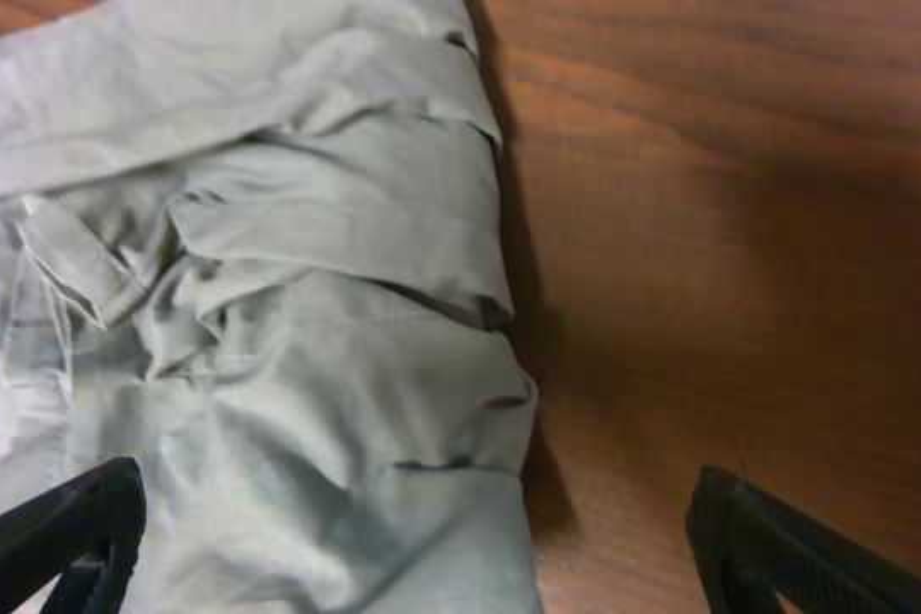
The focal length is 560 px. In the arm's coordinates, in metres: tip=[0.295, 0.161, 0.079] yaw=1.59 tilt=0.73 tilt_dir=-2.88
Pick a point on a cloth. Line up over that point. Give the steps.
Cloth: at (191, 290)
Going straight down, the gripper lands at: (466, 489)
Error right in the image ≈ -0.098 m
Error up in the image ≈ 0.065 m
Image right, in the arm's axes = (cos(yaw), sin(yaw)) = (cos(1.59), sin(1.59)) = (-0.019, 1.000)
Image up, in the arm's axes = (-sin(yaw), cos(yaw)) = (-1.000, -0.019)
Move = error right × image right + error up × image up = -0.098 × (-0.019, 1.000) + 0.065 × (-1.000, -0.019) = (-0.063, -0.099) m
New position = tip + move = (0.295, 0.161) + (-0.063, -0.099) = (0.232, 0.062) m
Length of the move = √((-0.063)² + (-0.099)²) = 0.117 m
Already lined up (within 0.02 m)? 0.117 ≥ 0.02, so no
